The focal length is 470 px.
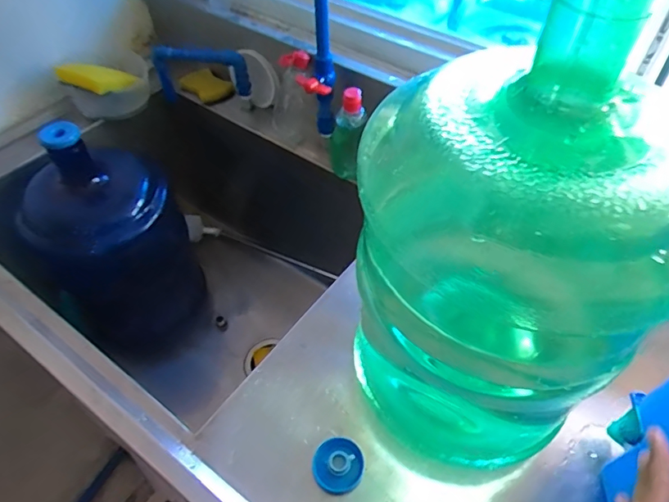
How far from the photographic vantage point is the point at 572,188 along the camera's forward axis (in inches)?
10.17

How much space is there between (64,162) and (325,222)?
70.6cm

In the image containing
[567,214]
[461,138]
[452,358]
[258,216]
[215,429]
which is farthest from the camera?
[258,216]

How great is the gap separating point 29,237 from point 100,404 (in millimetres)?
364

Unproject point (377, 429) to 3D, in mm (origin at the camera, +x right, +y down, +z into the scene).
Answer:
(52, 212, 563)

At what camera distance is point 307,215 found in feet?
4.29

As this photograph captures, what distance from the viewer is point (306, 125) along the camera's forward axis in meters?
0.86

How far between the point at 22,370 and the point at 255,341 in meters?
0.49

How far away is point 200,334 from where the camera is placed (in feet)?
3.52

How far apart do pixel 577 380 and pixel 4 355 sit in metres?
1.07

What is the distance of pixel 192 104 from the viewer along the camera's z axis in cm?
98.2

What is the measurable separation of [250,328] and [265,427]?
0.60 m

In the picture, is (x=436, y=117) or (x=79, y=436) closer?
(x=436, y=117)

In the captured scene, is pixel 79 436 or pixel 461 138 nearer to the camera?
pixel 461 138

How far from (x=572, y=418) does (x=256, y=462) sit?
38.0 cm

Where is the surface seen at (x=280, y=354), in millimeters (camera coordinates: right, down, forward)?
(-69, 133, 615)

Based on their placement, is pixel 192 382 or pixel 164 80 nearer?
pixel 164 80

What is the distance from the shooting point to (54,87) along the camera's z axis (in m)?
0.80

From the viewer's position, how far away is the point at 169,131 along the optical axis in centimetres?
99.9

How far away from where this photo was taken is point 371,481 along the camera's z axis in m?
0.53

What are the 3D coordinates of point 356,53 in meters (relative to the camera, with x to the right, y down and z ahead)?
(0.038, -0.337, 0.804)

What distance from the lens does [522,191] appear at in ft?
0.86

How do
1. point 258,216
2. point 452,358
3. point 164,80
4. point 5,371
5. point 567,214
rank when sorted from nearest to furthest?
1. point 567,214
2. point 452,358
3. point 164,80
4. point 5,371
5. point 258,216
